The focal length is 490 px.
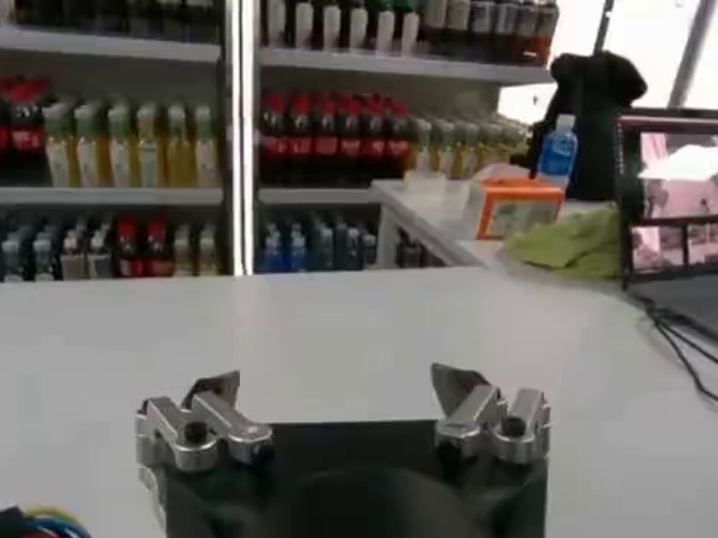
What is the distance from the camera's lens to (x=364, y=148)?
54.03 inches

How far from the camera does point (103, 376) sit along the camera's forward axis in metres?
0.396

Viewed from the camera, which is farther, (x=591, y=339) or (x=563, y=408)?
(x=591, y=339)

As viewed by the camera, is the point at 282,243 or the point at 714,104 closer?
the point at 282,243

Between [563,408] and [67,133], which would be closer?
[563,408]

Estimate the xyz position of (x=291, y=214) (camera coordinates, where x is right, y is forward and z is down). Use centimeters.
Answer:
(-22.0, 156.0, -17.6)

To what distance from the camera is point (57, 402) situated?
0.359 m

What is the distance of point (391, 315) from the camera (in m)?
0.556

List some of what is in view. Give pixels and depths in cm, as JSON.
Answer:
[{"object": "bare white counter", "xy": [73, 351], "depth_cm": 42.3}]

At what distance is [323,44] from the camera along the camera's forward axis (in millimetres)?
1290

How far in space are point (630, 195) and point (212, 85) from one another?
128.5cm

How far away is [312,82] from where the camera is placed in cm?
155.1

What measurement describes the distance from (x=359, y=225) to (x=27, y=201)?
0.920m

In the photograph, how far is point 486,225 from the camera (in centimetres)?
85.1

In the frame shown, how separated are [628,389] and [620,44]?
2140mm

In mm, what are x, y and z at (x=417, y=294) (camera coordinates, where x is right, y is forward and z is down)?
(72, 615, 32)

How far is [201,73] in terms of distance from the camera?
150.4 cm

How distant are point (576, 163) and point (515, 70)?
1.272 feet
